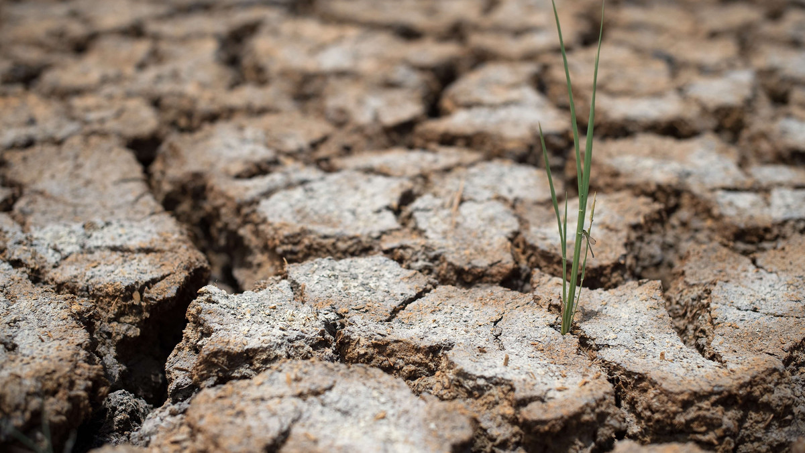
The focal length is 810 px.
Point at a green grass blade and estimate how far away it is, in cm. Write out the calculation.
Location: (551, 187)
Endpoints: (539, 124), (563, 249)
Size in the image = √((563 − 539)² + (249 − 124)²) = 127 px
Actual size ≈ 4.5 cm
Depth = focal length × actual size / size in the image = 810 × 4.5 / 127 = 28.7 cm
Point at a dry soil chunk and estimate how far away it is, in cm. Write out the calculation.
Location: (337, 51)
Endpoints: (245, 51), (457, 53)
Size in the image = √((457 − 245)² + (53 − 51)²) = 212 px
Actual size ≈ 13.0 cm
Depth = focal length × actual size / size in the image = 810 × 13.0 / 212 = 49.7 cm
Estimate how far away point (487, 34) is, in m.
0.518
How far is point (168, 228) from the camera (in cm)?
35.4
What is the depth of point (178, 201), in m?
0.390
